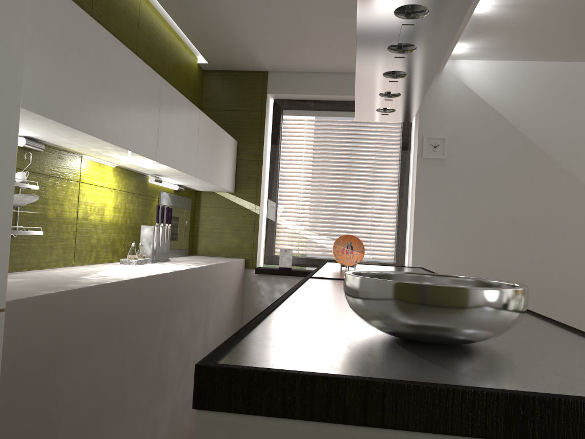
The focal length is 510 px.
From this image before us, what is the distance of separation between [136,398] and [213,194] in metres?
2.34

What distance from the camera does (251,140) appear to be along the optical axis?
4.26 metres

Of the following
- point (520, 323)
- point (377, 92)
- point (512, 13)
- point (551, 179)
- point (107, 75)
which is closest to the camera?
point (520, 323)

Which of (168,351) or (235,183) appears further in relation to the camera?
(235,183)

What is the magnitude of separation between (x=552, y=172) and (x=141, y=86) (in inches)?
122

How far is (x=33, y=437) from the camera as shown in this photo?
1453 mm

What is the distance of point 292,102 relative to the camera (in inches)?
173

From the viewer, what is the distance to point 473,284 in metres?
0.99

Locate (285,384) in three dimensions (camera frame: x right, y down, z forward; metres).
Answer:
(-0.01, 0.19, 0.60)

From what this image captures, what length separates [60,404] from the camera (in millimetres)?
1582

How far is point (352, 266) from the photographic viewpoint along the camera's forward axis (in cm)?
283

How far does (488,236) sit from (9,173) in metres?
3.45

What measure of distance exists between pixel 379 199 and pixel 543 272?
4.51 feet

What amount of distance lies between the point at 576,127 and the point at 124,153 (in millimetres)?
3330

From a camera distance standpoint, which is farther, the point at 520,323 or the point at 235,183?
the point at 235,183

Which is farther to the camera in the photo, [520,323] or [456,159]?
[456,159]

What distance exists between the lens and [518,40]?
3.55m

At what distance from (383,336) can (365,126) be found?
364cm

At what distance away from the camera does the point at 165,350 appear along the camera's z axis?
2470 mm

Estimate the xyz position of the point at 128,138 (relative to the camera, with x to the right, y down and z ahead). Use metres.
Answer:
(-0.72, -0.36, 2.24)

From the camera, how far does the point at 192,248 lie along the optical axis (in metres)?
4.28

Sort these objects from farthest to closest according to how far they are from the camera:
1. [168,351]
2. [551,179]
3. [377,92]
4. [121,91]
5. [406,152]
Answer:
[406,152], [551,179], [168,351], [377,92], [121,91]

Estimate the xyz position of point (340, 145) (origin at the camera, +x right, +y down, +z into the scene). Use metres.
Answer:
(0.41, -0.64, 4.37)
